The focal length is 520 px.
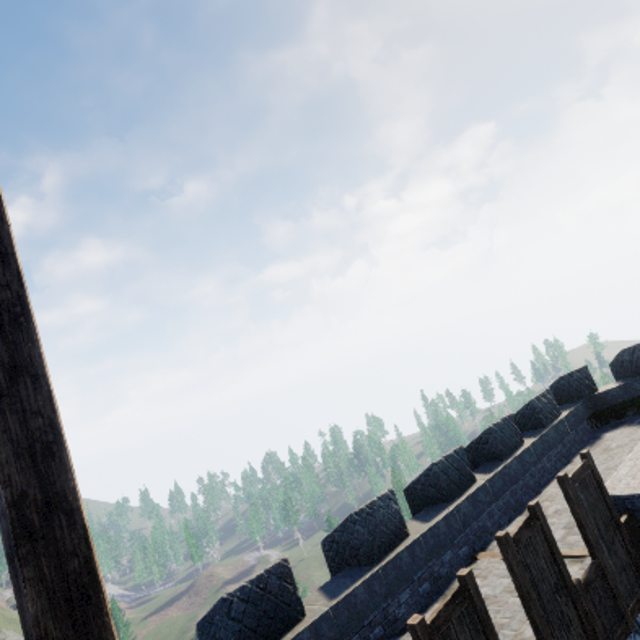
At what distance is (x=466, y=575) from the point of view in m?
5.96

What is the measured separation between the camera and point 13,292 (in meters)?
2.70

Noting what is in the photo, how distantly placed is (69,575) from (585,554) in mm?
9947

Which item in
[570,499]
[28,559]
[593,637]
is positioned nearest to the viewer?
[28,559]

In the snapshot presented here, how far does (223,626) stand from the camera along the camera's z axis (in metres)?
8.13

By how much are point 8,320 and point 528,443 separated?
14831 millimetres

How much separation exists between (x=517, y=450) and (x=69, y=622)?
14115 mm

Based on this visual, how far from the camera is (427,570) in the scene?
10615 millimetres

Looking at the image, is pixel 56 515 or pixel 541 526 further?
pixel 541 526

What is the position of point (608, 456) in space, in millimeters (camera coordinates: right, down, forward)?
(7908, 3718, 15048)

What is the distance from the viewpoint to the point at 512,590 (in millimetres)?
9695

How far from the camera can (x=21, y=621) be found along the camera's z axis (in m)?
2.48

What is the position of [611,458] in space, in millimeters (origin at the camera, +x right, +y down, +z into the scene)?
(7854, 3695, 14786)

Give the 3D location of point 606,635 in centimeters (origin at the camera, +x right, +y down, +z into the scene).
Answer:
(379, 418, 742)

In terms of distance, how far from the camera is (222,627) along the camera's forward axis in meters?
8.17

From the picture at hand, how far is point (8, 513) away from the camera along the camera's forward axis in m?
2.40

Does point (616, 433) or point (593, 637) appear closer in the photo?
point (593, 637)

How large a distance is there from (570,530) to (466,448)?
3914 mm

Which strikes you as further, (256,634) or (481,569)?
(481,569)

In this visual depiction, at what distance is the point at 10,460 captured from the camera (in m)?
2.46

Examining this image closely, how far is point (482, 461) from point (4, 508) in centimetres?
1390

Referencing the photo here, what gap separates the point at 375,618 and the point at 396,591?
0.68 m

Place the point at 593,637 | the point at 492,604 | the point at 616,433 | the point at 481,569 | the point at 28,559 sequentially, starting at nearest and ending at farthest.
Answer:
1. the point at 28,559
2. the point at 593,637
3. the point at 492,604
4. the point at 481,569
5. the point at 616,433
